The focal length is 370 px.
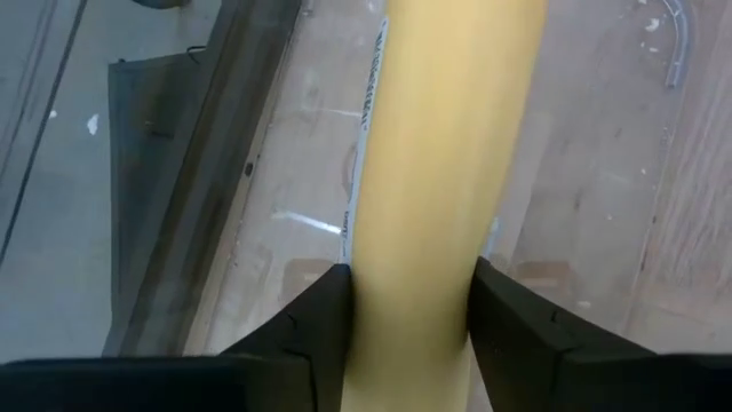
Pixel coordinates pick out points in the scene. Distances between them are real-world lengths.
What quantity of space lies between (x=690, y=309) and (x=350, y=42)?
14.0 cm

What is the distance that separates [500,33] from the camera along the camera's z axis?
0.266 feet

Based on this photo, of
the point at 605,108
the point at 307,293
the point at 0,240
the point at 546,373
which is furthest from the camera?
the point at 0,240

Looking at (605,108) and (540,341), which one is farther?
(605,108)

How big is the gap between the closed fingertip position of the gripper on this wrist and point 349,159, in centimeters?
4.4

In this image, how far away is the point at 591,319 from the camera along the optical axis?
11.7 cm

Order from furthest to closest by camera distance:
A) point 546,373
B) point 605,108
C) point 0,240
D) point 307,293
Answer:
point 0,240, point 605,108, point 307,293, point 546,373

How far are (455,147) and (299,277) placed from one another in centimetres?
7.3

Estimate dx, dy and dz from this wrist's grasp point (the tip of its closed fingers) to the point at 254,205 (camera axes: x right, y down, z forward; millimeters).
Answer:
(-51, -21, 22)

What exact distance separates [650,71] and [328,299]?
0.405ft

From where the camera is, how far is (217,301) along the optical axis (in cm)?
13.2

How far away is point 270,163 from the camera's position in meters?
0.132

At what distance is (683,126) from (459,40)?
0.088 metres

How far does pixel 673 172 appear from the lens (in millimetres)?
115

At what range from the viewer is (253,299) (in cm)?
13.0

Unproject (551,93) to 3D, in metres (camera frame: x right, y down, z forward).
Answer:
(0.060, -0.038, 0.121)

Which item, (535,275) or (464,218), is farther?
(535,275)

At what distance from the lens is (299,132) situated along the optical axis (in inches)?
5.16

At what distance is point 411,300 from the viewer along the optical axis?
8.8 cm

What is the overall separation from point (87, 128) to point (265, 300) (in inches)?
3.75

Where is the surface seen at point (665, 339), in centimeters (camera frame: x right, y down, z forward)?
(9.2, 4.0, 11.4)

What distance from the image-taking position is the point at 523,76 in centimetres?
8.8

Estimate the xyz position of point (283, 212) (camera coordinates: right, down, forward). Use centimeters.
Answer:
(-3.0, 0.1, 13.1)

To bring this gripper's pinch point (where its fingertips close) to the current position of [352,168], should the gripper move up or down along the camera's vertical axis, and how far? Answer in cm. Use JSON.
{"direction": "up", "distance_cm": 3.3}

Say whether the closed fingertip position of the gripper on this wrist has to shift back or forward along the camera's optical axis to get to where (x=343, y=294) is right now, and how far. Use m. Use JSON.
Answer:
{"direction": "back", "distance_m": 0.023}

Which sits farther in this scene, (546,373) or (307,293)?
(307,293)

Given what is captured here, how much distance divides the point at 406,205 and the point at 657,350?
0.319 ft
